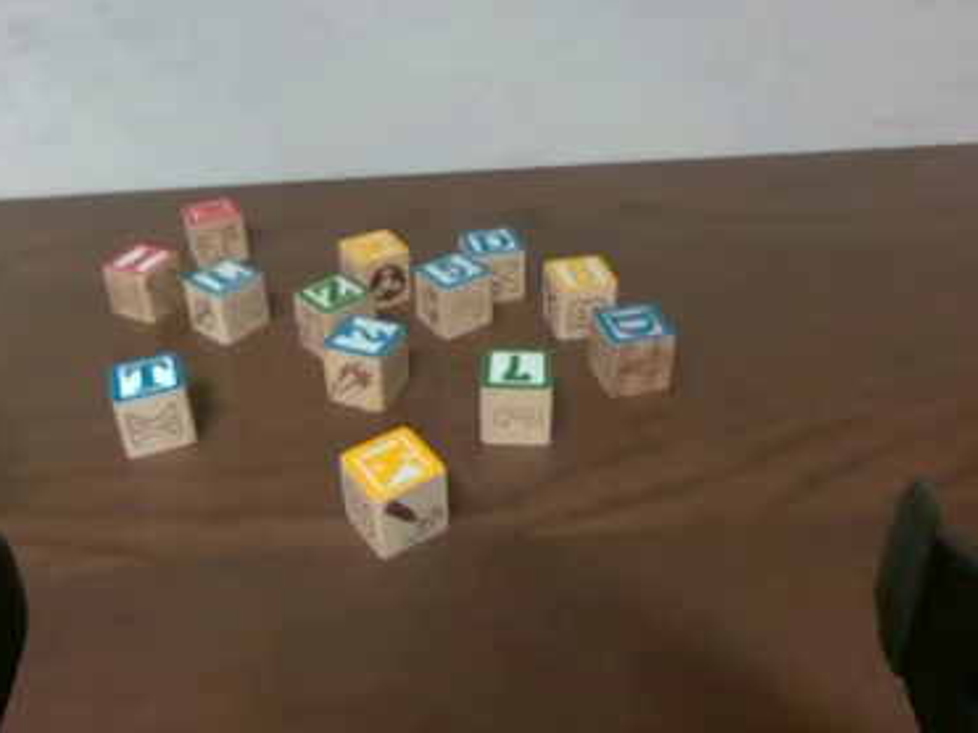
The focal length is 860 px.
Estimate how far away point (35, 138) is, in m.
0.587
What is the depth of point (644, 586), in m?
0.300
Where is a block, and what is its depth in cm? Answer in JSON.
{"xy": [388, 470], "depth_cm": 31.1}
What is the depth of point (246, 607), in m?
0.299
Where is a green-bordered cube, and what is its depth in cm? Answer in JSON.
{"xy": [336, 299], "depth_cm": 41.6}
